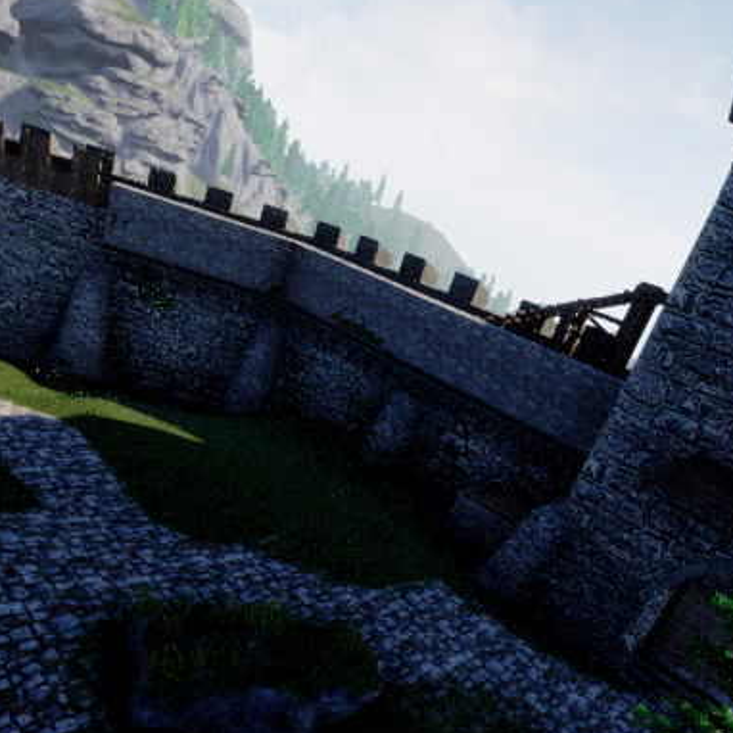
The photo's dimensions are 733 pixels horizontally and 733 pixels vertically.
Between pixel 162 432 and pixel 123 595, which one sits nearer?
pixel 123 595

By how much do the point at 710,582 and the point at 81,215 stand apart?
3010 cm

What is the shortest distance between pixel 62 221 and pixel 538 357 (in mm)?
21553

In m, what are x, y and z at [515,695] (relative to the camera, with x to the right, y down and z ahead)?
(3.59, 7.96, 13.88)

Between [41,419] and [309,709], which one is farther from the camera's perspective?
[41,419]

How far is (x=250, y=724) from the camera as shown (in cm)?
953

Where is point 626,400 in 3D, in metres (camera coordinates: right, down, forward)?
(7.01, 0.99, 16.65)

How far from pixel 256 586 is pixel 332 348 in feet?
48.1

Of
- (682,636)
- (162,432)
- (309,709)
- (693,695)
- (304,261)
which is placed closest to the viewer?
(309,709)

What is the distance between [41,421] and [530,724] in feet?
54.6

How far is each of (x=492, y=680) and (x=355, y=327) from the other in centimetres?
1584

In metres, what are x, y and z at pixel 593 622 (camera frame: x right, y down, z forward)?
(6.44, 7.29, 16.59)

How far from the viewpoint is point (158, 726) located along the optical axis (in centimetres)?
948

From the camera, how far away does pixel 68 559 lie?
12946 mm

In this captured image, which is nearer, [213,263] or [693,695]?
[693,695]

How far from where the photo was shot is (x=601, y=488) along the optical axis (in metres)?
16.9

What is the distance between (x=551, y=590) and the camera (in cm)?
1735

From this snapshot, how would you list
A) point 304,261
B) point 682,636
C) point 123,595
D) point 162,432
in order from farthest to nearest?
point 304,261, point 162,432, point 682,636, point 123,595

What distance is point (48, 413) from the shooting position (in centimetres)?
2018

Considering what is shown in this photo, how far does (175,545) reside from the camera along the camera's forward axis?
592 inches

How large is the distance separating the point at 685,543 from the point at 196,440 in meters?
15.9

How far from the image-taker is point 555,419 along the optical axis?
68.9 ft

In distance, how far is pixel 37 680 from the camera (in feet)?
32.4
